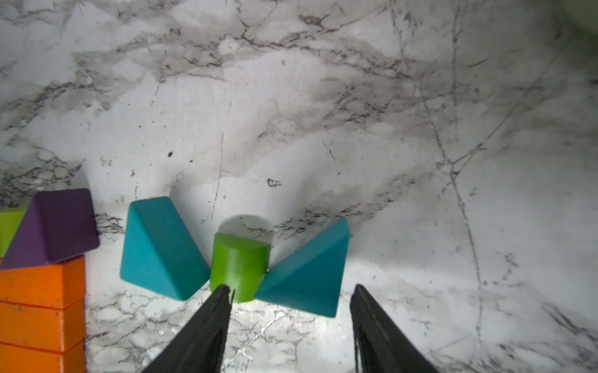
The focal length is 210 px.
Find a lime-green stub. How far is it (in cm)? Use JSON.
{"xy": [239, 255], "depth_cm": 11.7}
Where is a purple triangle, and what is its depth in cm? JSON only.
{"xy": [57, 232], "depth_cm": 13.0}
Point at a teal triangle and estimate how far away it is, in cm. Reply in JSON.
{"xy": [163, 264], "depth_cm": 11.2}
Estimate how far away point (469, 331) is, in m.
0.115
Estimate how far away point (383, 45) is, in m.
0.117
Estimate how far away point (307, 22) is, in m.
0.124
